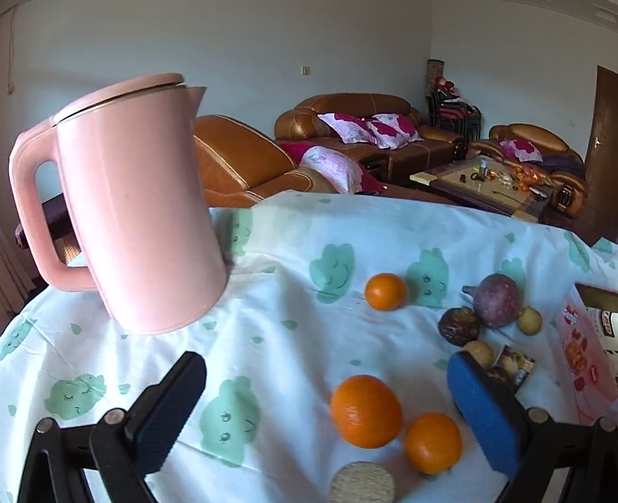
What's the distance to the biggest orange located at (x=365, y=411) from the camera position? 13.8 cm
How far from the bench located at (x=276, y=327) is the biggest orange located at (x=365, y=411)? 11.2 cm
How far away does the bench located at (x=276, y=327) sit from the point where this was shot? 23.2 cm
